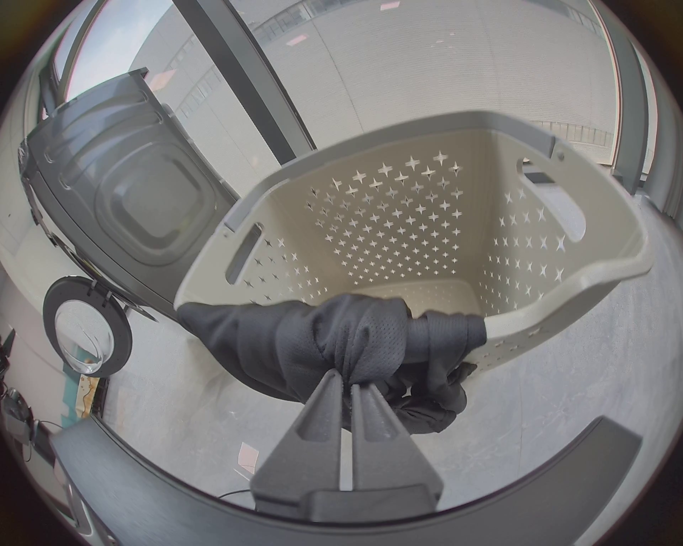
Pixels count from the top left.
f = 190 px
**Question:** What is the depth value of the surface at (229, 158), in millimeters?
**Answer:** Around 644 mm.

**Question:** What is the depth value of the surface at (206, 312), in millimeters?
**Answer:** Around 120 mm.

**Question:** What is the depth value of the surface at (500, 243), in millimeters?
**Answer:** Around 223 mm.

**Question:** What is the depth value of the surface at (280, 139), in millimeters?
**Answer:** Around 469 mm.

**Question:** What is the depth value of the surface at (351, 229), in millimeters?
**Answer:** Around 352 mm.

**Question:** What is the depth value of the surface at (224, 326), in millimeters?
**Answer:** Around 111 mm.

